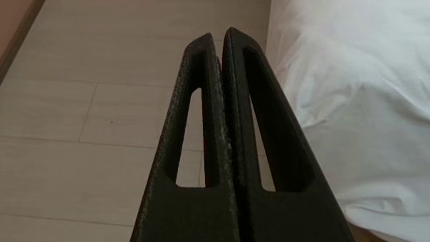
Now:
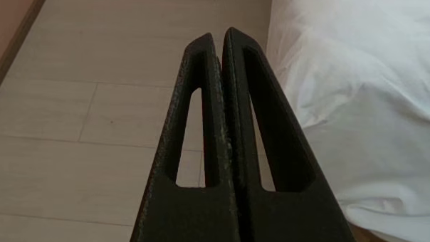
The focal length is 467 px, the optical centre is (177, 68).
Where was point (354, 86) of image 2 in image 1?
[354, 86]
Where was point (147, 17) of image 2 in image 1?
[147, 17]
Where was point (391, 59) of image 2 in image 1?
[391, 59]
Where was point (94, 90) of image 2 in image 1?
[94, 90]
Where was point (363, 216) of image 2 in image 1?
[363, 216]
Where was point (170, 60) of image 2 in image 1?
[170, 60]
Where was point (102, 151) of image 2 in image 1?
[101, 151]
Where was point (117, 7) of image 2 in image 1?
[116, 7]
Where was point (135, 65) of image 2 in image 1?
[135, 65]
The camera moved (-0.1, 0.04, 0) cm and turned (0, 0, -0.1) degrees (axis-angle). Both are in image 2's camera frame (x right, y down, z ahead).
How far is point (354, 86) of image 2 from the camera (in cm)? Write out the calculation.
In image 1: (354, 86)
Lens distortion: small
With the camera's turn undone = (354, 86) rotated by (0, 0, 0.1) degrees = (354, 86)
Shift in x = 354 - 354 = 0 px, too small to triangulate
Depth by eye ≈ 49.7 cm
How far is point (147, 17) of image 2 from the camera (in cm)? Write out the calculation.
In image 1: (147, 17)
Lens distortion: small
With the camera's turn undone = (147, 17) rotated by (0, 0, 0.1) degrees = (147, 17)
Shift in x = 147 - 147 = 0 px, too small to triangulate
Depth by eye ≈ 148.0 cm
